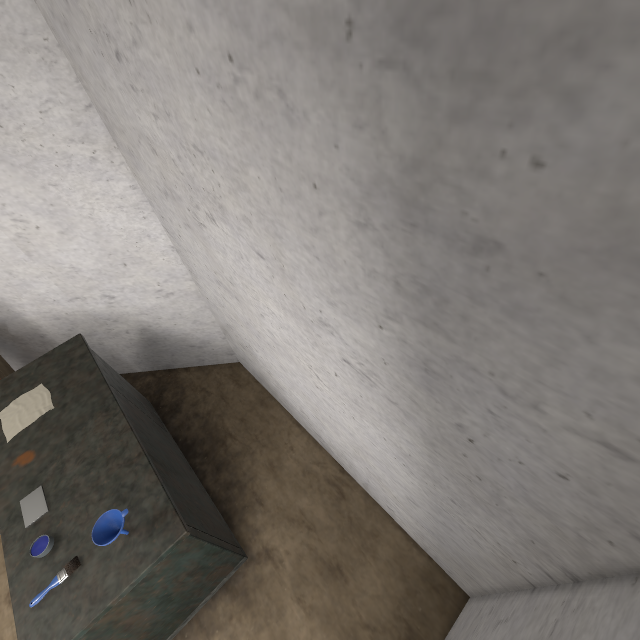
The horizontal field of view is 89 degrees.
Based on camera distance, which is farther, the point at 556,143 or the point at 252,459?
the point at 252,459

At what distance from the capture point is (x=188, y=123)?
2.762ft

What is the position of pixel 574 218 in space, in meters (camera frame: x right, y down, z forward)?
(0.256, -0.102, 0.329)

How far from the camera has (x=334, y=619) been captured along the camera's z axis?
1687mm

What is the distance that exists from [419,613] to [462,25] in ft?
7.39

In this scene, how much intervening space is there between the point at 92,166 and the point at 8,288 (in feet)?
4.09

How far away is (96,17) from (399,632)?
2.67m

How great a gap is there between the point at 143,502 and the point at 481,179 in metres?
1.62

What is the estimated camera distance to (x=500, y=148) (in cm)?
34.1

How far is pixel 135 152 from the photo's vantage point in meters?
1.37

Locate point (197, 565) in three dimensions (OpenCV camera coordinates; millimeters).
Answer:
(-564, 1129, 1504)

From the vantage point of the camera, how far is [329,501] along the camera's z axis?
6.729 ft

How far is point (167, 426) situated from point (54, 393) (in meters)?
0.91

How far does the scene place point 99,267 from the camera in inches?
81.44

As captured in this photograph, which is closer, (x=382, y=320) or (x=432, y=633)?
(x=382, y=320)

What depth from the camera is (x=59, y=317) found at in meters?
2.40

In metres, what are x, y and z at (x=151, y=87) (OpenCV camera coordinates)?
(-0.452, -0.624, 0.878)

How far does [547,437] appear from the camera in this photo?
0.55 meters

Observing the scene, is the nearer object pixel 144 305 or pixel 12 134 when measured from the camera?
pixel 12 134

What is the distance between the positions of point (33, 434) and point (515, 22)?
226.3cm

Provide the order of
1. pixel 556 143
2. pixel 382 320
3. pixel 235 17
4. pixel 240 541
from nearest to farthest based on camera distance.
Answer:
1. pixel 556 143
2. pixel 235 17
3. pixel 382 320
4. pixel 240 541

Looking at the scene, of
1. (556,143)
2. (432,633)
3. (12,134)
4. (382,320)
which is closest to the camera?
(556,143)

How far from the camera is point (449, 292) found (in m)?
0.52
